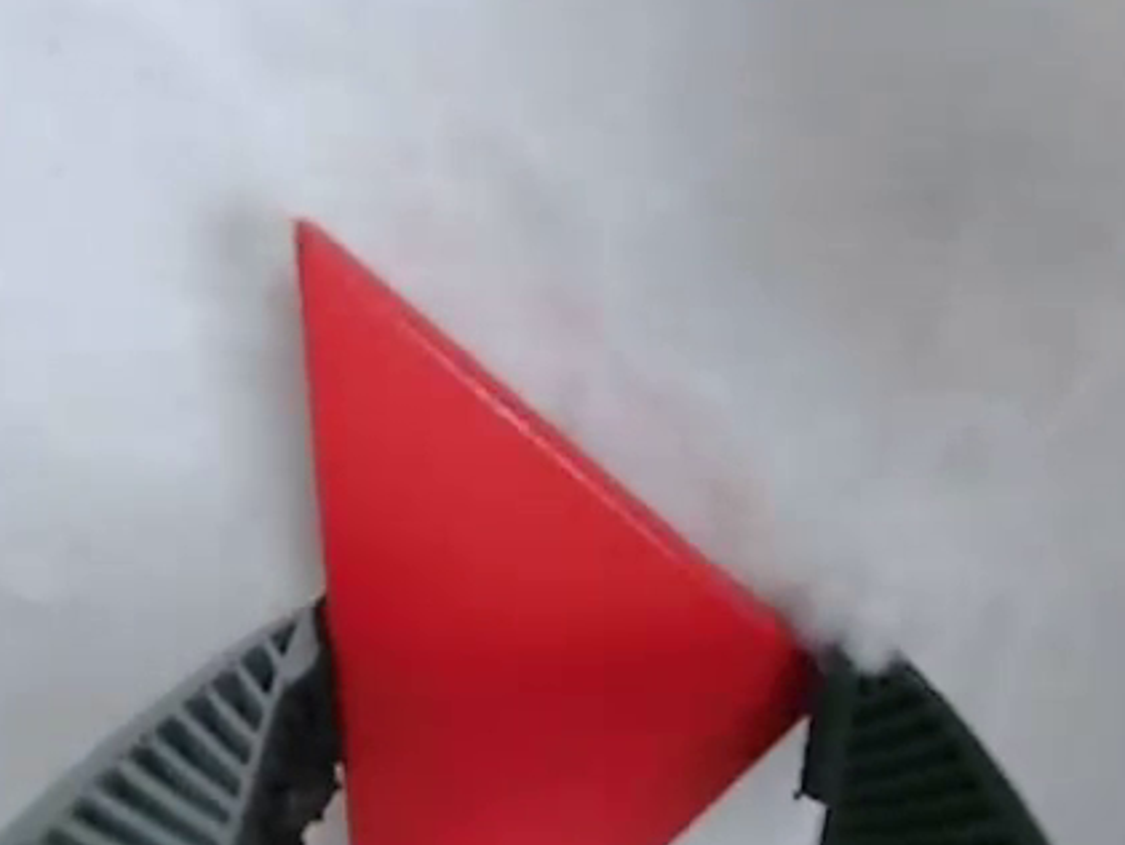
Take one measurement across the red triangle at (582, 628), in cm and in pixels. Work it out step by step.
True span ~ 4.1 cm
Opposite edges: (337, 652), (768, 611)
Span in the image = sqrt((768 - 337)**2 + (652 - 611)**2) = 433 px
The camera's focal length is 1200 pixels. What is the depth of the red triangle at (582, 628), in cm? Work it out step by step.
Depth = focal length * true span / span in the image = 1200 * 4.1 / 433 = 11.4 cm
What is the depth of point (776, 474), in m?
0.115
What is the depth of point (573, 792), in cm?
12.0
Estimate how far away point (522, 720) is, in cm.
11.8
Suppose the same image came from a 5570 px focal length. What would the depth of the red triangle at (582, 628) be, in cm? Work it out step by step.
Depth = focal length * true span / span in the image = 5570 * 4.1 / 433 = 52.7 cm
